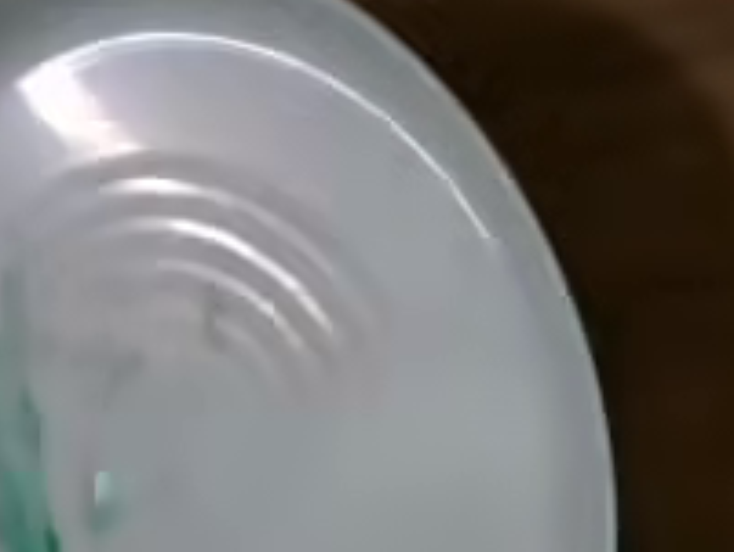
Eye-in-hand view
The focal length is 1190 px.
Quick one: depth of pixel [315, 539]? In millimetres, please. 220mm.
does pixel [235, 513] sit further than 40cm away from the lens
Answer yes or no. No.
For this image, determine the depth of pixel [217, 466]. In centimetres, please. 22.9cm.
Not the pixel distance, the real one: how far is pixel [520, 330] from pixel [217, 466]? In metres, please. 0.069m.
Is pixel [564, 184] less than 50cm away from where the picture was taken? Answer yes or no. Yes.
